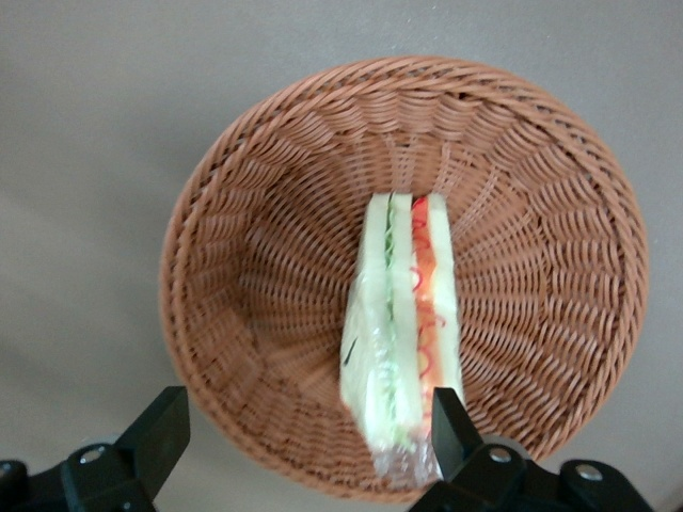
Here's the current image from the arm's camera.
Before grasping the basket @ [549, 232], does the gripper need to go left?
no
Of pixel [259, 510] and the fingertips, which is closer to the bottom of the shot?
Pixel [259, 510] is nearer the bottom of the shot than the fingertips.
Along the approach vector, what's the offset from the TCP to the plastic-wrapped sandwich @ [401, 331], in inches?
Close to 2.0 inches.
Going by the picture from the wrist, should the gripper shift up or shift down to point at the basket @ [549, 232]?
Up in the wrist-cam view.
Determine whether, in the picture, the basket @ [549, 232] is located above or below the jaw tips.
The basket @ [549, 232] appears above the jaw tips in the picture.
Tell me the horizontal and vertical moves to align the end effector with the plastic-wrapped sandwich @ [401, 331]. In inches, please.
Roughly 1.7 inches to the right and 0.3 inches up.
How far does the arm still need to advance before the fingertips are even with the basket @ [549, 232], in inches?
About 4.8 inches, forward only.
